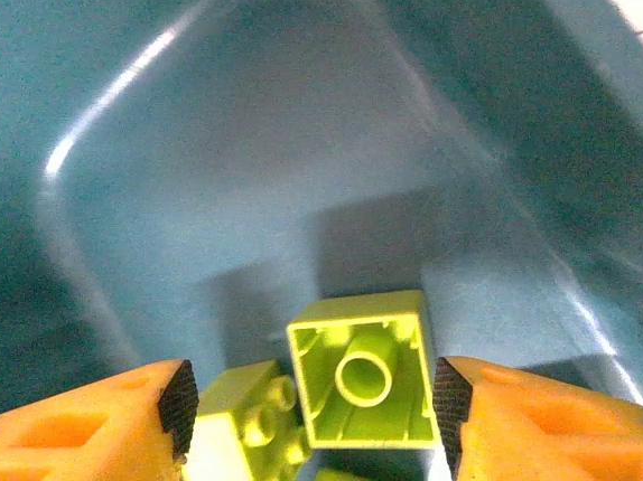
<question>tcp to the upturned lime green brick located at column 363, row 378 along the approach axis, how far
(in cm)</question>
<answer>1.5 centimeters along the approach axis.</answer>
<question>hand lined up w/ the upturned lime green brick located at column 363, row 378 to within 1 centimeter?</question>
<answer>no</answer>
